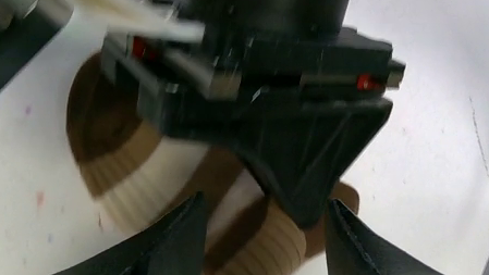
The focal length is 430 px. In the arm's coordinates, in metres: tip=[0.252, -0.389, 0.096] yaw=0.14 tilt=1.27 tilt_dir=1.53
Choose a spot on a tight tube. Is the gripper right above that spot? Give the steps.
Tight tube: at (260, 257)
Spot straight below the gripper: (189, 236)
Gap right in the image ~ 0.024 m
Gap up in the image ~ -0.011 m
Image right, in the arm's axes = (cos(yaw), sin(yaw)) = (cos(0.14), sin(0.14)) = (0.990, 0.140)
Image up, in the arm's axes = (-sin(yaw), cos(yaw)) = (-0.140, 0.990)
Move = gap right * image right + gap up * image up = 0.024 * (0.990, 0.140) + (-0.011) * (-0.140, 0.990) = (0.025, -0.008) m
Goal = tip + move = (0.252, -0.389) + (0.025, -0.008) = (0.277, -0.397) m
Length of the move = sqrt(0.025**2 + (-0.008)**2) = 0.026 m
Lined up (within 0.02 m)? 0.026 >= 0.02, so no
